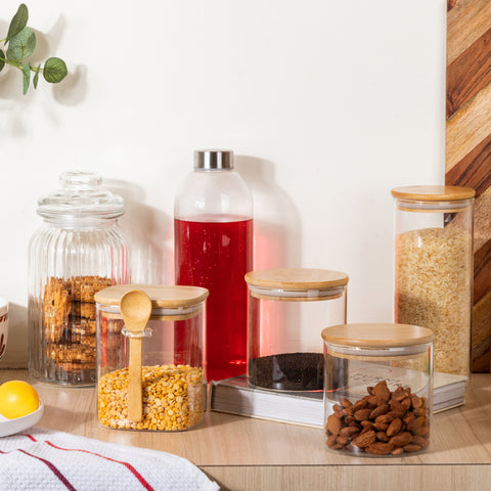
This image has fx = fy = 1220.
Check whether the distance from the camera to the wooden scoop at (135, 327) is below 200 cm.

Yes.

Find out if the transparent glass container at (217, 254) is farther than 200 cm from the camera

No.

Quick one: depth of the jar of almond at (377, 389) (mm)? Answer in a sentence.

In camera coordinates, the jar of almond at (377, 389) has a depth of 1101 mm.

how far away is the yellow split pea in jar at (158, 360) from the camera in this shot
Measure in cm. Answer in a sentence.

The yellow split pea in jar at (158, 360) is at a depth of 117.5 cm.

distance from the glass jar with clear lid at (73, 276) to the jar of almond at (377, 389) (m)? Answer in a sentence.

The vector from the glass jar with clear lid at (73, 276) to the jar of almond at (377, 389) has a length of 0.374 m.

